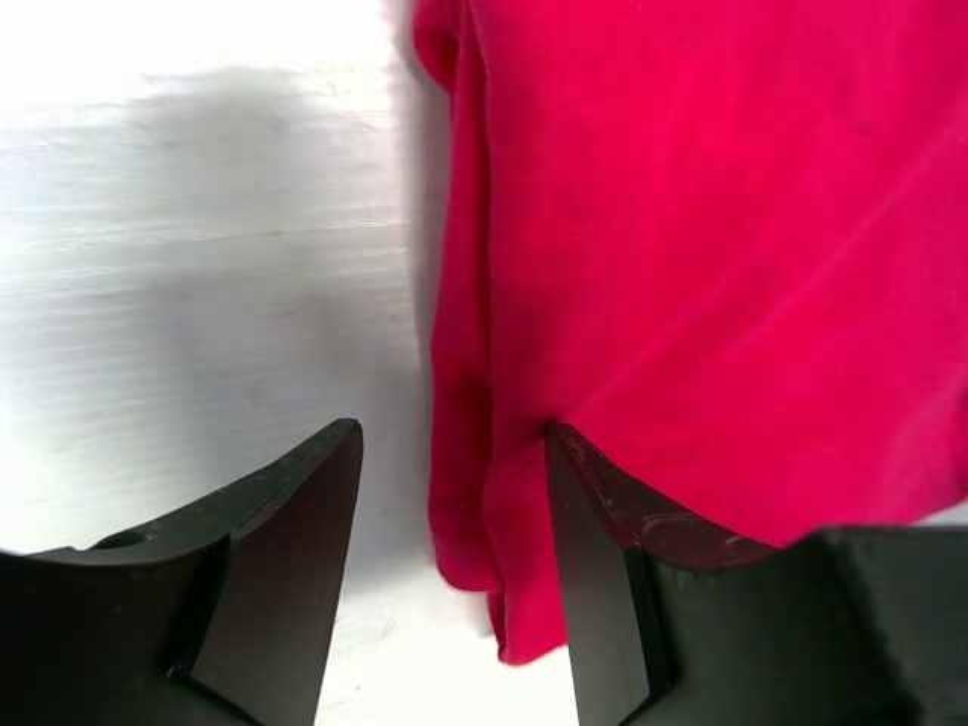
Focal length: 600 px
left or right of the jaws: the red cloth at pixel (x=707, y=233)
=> right
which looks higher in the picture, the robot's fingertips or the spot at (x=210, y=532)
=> the robot's fingertips
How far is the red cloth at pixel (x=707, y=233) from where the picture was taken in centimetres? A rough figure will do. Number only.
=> 14
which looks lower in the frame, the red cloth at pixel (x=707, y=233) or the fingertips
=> the fingertips
